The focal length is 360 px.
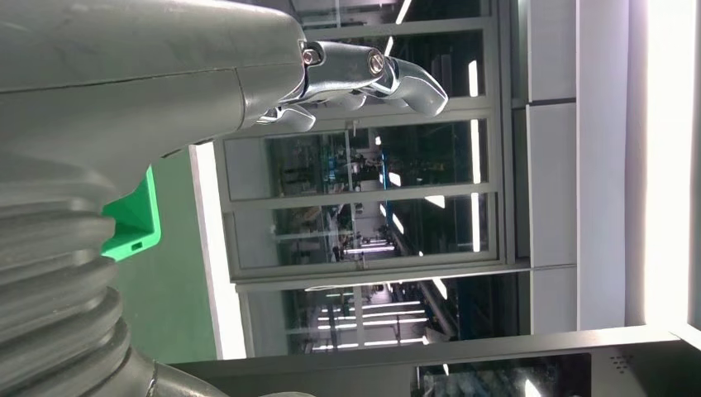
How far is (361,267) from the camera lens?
2.689 meters

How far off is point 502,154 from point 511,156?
6.4 centimetres

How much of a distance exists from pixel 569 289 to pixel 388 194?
1.389 m

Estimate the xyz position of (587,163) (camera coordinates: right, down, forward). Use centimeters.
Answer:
(143.3, -22.6, 214.9)

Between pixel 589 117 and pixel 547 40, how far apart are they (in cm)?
55.9

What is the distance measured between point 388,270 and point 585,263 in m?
1.279

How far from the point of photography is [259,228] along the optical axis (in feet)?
8.929

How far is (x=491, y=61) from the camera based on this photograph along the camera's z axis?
244.7cm

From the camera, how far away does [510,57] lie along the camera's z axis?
2436 millimetres

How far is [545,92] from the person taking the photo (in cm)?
227.7

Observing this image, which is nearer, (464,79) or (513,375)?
(513,375)

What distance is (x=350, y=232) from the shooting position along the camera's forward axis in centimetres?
271.8

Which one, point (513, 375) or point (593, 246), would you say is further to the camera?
point (593, 246)

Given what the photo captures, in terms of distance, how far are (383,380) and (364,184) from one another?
2262 mm

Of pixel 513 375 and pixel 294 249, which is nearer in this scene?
pixel 513 375

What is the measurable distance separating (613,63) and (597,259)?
3.876ft

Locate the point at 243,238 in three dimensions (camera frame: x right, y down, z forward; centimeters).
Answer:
(-83.1, 29.1, 271.9)

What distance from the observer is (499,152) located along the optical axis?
2.518m

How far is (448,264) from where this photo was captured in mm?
2639

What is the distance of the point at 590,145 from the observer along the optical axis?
2138 mm

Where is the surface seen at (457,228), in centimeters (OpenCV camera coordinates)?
(79.4, 21.2, 268.1)
